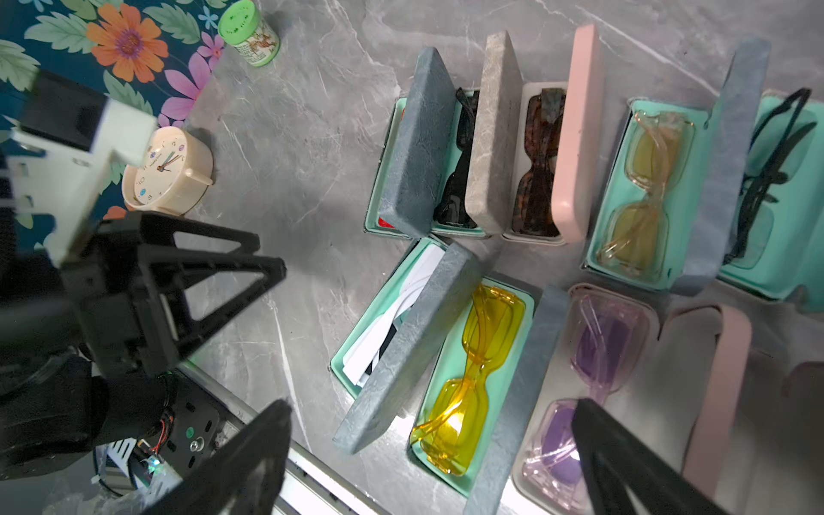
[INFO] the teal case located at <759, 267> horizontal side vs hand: right
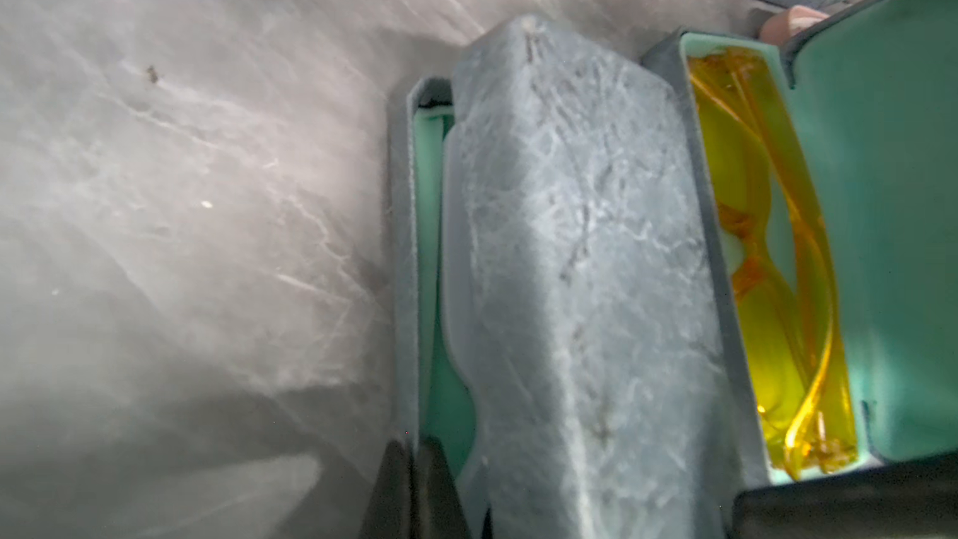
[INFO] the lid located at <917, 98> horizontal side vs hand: right
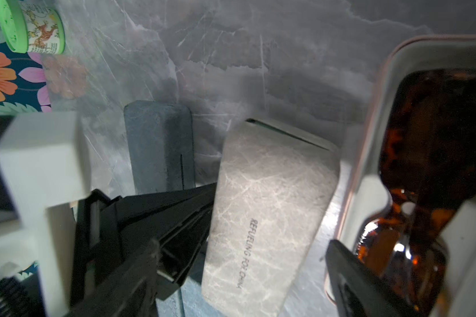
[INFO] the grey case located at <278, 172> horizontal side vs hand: right
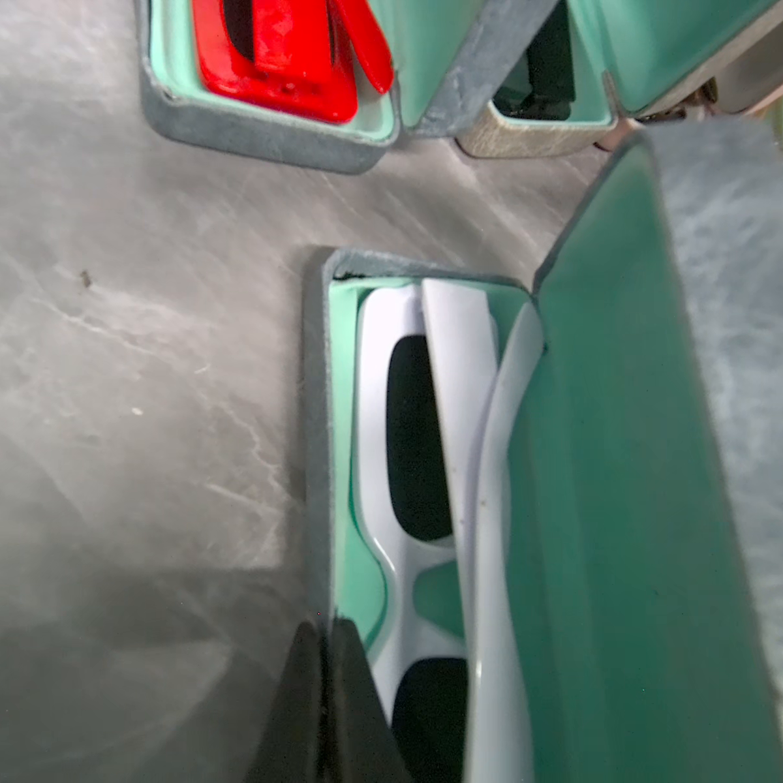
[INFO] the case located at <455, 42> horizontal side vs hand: right
